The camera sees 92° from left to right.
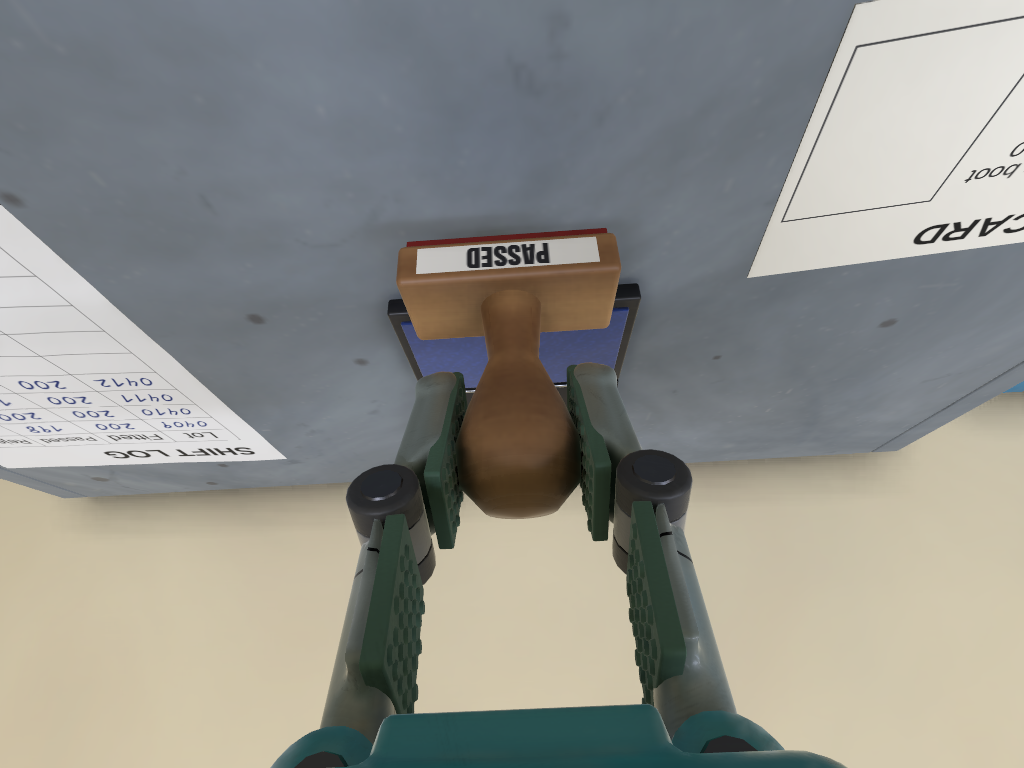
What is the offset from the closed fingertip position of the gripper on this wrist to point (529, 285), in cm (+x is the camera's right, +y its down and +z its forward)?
(0.3, -4.1, 0.2)

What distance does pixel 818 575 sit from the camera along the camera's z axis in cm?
41.0

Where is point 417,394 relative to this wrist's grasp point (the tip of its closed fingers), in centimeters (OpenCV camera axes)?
(-2.7, -1.0, -0.1)

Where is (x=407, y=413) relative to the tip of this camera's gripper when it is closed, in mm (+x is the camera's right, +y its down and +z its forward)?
(-70, 6, 188)

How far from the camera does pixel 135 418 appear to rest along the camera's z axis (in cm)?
31.2

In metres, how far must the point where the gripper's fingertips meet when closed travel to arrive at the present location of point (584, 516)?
0.330

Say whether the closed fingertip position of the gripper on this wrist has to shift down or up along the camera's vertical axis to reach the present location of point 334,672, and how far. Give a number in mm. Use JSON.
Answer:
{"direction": "down", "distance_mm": 32}

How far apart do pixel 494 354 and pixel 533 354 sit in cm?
1.1

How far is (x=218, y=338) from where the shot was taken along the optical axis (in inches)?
9.44

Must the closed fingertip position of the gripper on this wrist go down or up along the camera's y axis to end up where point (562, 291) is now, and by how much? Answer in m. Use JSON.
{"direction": "up", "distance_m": 0.039}

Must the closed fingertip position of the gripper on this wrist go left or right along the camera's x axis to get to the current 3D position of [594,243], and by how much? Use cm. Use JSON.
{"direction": "right", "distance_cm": 2.1}

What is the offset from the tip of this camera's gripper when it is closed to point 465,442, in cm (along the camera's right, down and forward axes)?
(-1.3, 0.1, -1.8)

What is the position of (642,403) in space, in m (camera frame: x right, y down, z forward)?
(0.085, 0.013, 0.325)

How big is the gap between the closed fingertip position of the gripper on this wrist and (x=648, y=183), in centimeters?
9.9

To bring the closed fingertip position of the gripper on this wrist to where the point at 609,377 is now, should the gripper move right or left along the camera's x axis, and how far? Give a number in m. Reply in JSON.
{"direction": "right", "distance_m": 0.024}

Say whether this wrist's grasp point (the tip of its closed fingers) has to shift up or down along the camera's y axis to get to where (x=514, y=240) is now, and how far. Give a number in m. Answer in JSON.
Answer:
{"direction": "up", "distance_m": 0.054}

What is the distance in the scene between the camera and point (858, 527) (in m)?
0.426

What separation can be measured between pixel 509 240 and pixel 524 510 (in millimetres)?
74

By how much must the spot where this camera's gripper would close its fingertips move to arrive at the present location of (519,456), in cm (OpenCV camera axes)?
(0.0, 0.3, -2.6)
